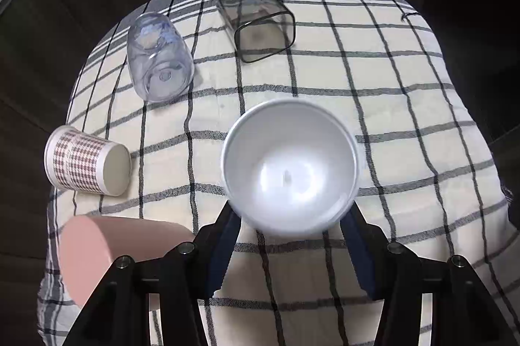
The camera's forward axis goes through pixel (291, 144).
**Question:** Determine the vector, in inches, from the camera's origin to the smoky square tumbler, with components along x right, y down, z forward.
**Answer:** -1.3, -4.7, 7.5

